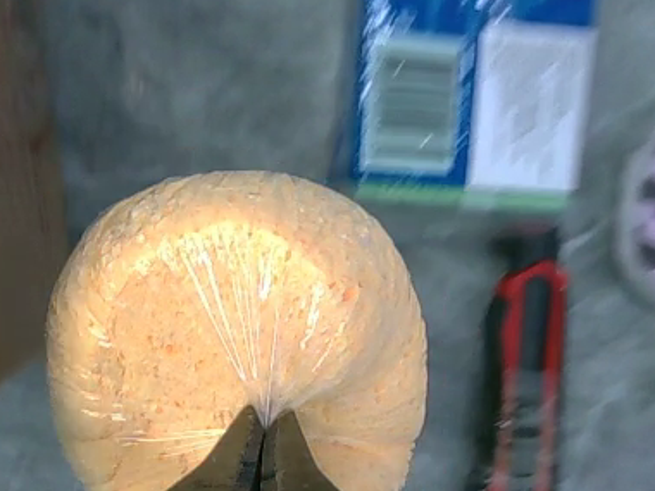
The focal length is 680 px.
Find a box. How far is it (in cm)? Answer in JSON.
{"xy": [478, 19], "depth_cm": 20.7}
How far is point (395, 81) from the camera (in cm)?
20.9
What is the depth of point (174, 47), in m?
0.264
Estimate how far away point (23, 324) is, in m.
0.209
